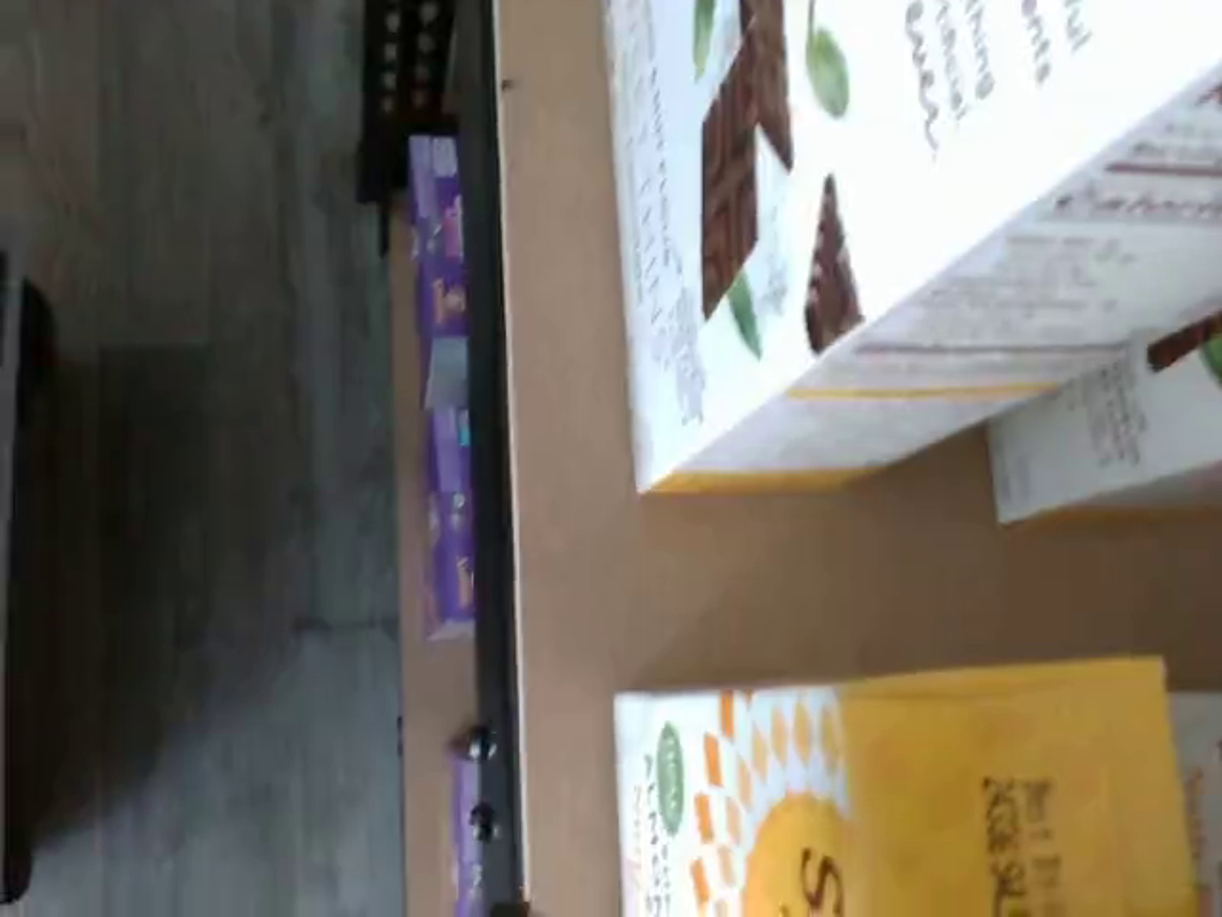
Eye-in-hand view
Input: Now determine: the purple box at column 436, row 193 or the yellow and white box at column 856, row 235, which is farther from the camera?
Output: The purple box
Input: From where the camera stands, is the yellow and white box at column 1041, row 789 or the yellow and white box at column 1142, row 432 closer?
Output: The yellow and white box at column 1041, row 789
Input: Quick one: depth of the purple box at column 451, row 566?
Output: 28 inches
